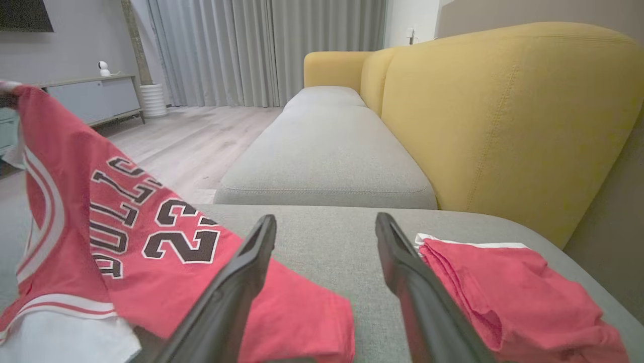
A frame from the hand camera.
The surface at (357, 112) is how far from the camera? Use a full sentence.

Measured from the camera, the surface at (357, 112) is 125.5 cm away.

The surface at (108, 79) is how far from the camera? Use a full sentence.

Measured from the camera, the surface at (108, 79) is 217.9 cm away.

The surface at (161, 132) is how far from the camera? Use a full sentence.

Measured from the camera, the surface at (161, 132) is 235.7 cm away.

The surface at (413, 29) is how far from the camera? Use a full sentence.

Measured from the camera, the surface at (413, 29) is 190.4 cm away.

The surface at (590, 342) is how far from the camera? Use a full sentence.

Measured from the camera, the surface at (590, 342) is 17.4 cm away.

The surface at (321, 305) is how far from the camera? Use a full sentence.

Measured from the camera, the surface at (321, 305) is 22.9 cm away.

